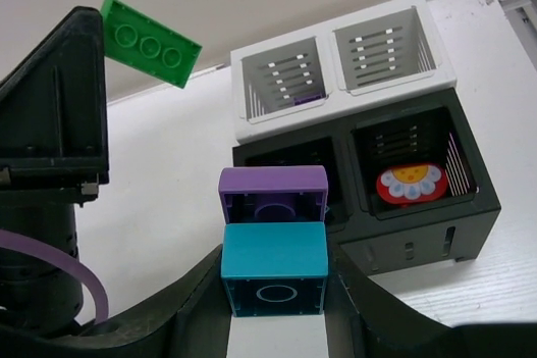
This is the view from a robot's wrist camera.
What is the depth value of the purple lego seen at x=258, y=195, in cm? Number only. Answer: 13.1
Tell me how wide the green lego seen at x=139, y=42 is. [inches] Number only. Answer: 1.2
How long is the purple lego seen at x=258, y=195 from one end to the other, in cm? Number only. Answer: 3.3
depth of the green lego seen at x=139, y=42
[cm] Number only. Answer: 23.0
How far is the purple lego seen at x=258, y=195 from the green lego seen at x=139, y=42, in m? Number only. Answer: 0.154
